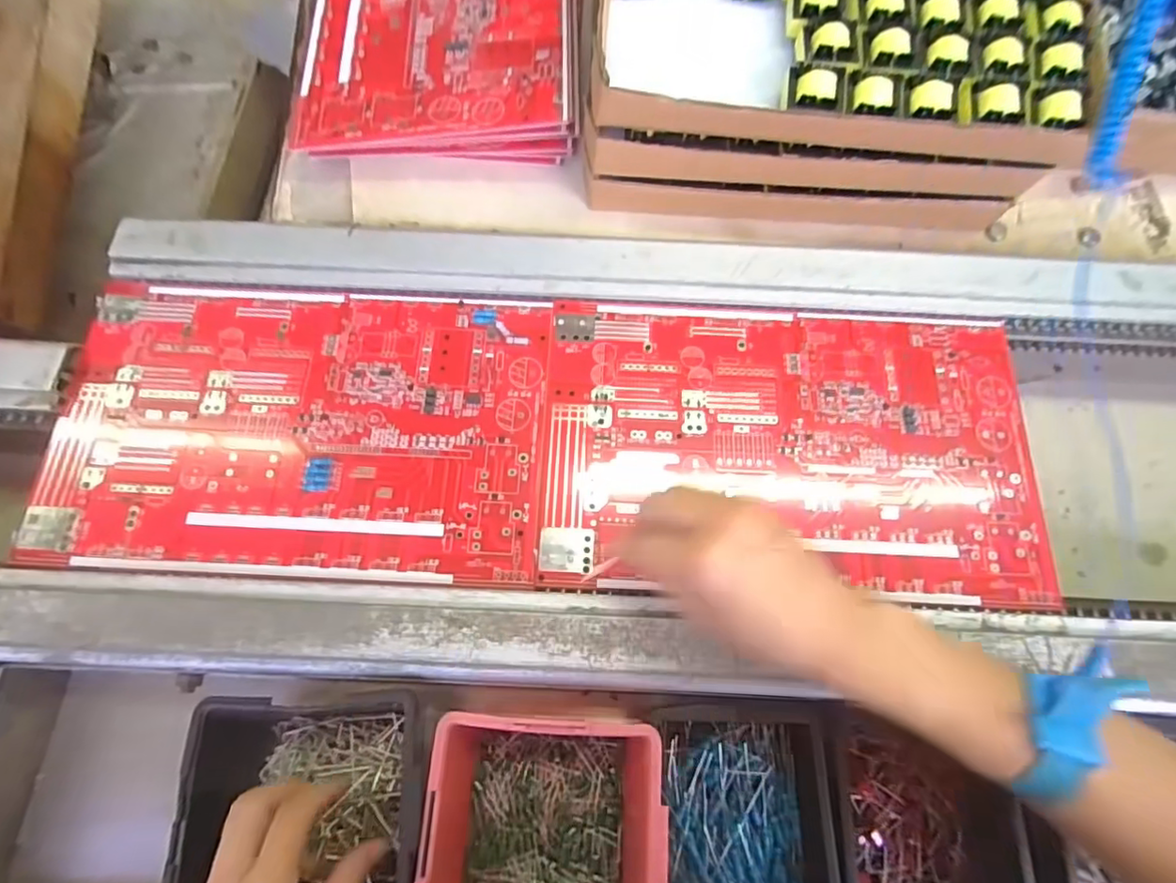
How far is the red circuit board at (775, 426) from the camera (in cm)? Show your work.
Opposite edges: (542, 442), (1034, 469)
True span ≈ 32.5 cm
Span in the image = √((1034 - 542)² + (469 - 442)²) = 493 px
Focal length ≈ 570 px
Distance from the camera = focal length · true span / span in the image = 570 · 32.5 / 493 = 37.6 cm
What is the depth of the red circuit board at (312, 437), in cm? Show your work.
Opposite edges: (54, 427), (540, 450)
True span ≈ 32.2 cm
Span in the image = √((540 - 54)² + (450 - 427)²) = 487 px
Distance from the camera = focal length · true span / span in the image = 570 · 32.2 / 487 = 37.7 cm
